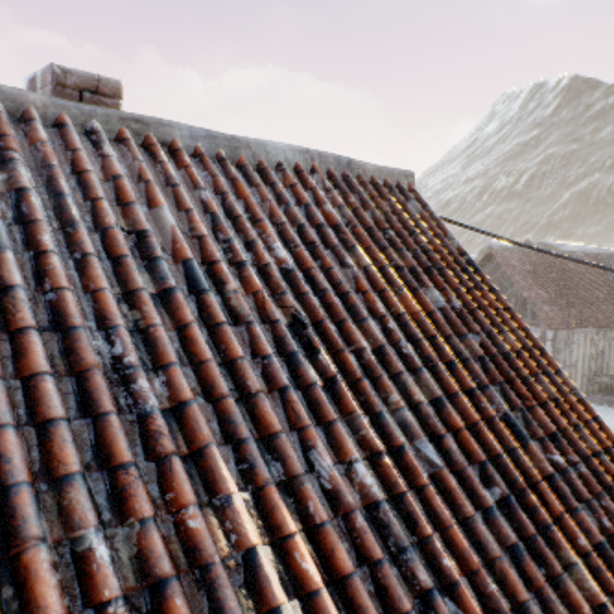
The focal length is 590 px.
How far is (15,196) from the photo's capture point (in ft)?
9.22

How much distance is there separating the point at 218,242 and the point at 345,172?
1.96 meters

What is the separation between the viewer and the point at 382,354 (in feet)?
11.8

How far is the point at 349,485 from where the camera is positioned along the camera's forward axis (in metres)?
2.77

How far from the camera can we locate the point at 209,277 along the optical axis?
128 inches

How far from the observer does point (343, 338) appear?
11.7ft

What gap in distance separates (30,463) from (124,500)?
35 centimetres

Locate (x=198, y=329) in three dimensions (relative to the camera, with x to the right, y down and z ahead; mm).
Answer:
(-530, 107, 2853)

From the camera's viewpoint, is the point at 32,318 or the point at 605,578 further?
the point at 605,578

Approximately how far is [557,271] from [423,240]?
22753 millimetres

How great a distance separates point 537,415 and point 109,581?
10.3 feet

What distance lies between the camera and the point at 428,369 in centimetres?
380

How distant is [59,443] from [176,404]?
0.54 meters

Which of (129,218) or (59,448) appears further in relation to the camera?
(129,218)

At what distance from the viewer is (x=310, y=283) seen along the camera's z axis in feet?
12.3

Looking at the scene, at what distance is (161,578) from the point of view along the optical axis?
1.96 metres

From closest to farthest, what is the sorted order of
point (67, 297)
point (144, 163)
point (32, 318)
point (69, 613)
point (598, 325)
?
point (69, 613) < point (32, 318) < point (67, 297) < point (144, 163) < point (598, 325)

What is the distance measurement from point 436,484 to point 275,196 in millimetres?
2272

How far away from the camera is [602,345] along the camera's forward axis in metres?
24.5

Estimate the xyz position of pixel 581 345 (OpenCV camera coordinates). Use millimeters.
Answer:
(10895, 1540, 23695)

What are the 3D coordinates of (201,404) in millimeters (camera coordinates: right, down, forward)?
(-470, 435, 2615)

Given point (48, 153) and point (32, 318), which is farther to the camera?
point (48, 153)

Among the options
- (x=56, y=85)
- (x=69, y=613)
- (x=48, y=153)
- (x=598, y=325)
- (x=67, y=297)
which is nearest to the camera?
(x=69, y=613)
